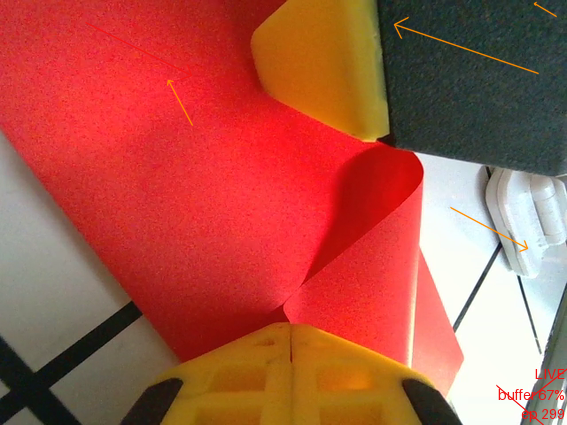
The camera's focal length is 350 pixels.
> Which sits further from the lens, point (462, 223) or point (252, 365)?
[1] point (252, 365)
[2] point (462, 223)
2
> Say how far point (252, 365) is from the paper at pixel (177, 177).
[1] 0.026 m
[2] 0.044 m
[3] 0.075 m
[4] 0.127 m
2
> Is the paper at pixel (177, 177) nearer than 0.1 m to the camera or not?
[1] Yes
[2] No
1
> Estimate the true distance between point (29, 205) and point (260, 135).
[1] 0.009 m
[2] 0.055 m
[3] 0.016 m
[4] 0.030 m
2
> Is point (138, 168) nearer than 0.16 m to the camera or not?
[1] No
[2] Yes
2
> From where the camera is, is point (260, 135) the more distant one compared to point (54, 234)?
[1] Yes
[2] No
1
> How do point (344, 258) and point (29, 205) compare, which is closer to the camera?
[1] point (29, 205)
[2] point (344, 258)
1
